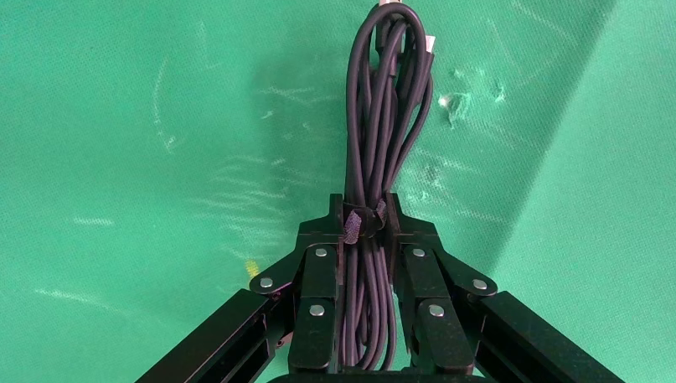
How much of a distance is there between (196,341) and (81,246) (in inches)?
5.09

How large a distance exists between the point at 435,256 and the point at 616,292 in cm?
13.6

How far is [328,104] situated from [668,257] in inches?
7.47

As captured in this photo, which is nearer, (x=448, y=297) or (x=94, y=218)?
(x=448, y=297)

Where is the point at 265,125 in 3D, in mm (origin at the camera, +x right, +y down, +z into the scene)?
(-33, -30, 169)

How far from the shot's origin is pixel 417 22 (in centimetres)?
13.8

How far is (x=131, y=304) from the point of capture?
183mm

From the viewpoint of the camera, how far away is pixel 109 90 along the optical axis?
0.17 m

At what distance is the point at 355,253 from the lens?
151mm

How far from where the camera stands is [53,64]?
16.4cm

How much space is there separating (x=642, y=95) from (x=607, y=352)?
0.13 meters

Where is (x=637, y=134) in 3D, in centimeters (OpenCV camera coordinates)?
(14.4, -2.7, 17.2)

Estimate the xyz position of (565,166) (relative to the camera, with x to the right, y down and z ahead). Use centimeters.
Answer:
(11.0, -1.2, 17.4)

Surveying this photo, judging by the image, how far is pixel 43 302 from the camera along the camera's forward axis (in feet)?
0.59

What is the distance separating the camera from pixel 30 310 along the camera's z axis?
7.16 inches

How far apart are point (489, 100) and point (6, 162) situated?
8.87 inches

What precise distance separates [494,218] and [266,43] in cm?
13.5

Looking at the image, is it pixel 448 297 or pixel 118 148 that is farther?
pixel 118 148

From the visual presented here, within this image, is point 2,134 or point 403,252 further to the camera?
point 2,134

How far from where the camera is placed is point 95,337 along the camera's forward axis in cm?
18.5

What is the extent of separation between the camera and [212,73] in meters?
0.17
